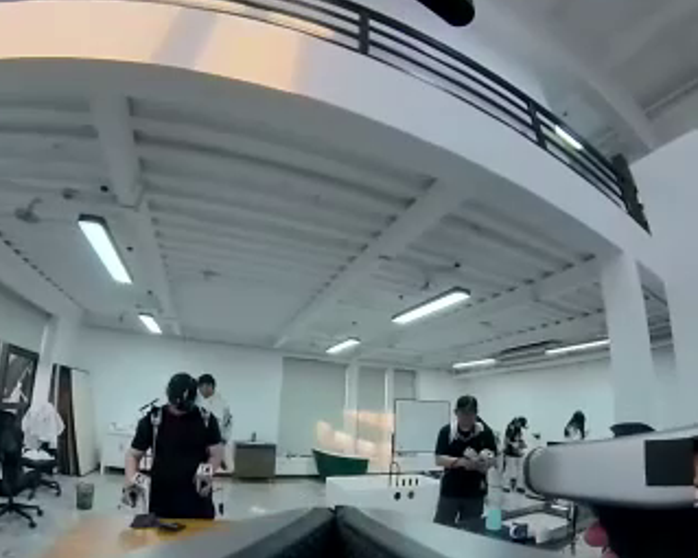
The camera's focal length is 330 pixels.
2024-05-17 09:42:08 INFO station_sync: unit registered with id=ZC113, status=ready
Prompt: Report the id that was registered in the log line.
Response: The registered id is ZC113.

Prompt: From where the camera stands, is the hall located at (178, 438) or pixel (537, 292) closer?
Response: The hall located at (178, 438)

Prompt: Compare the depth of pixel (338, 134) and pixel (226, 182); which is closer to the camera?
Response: Pixel (338, 134)

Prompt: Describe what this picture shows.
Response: A wide-angle view of a bright white workshop-like room shows several people standing around, desks and equipment, ceiling lights, and an upper level with a dark railing.

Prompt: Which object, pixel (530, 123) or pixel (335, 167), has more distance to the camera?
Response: Pixel (530, 123)

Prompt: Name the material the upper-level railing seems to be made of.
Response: Black-painted metal

